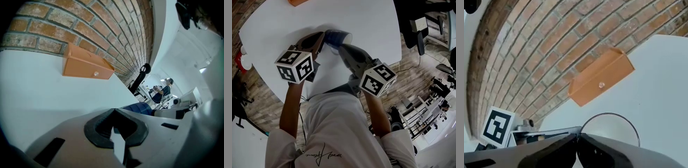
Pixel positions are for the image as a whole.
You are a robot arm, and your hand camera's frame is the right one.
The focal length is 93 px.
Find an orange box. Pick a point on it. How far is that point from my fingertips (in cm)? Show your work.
Where the fingertips would meet: at (571, 133), depth ≈ 10.7 cm
Orange box: at (601, 77), depth ≈ 29.5 cm
Forward = object depth - fingertip depth = 29.5 - 10.7 = 18.8 cm
Right of the fingertips ≈ 8.6 cm
Down from the fingertips ≈ -9.2 cm
Distance = √(forward² + right² + down²) = √(18.8² + 8.6² + (-9.2)²) = 22.6 cm
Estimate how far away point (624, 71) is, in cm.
27.8
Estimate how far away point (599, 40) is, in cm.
36.3
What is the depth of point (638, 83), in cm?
22.8
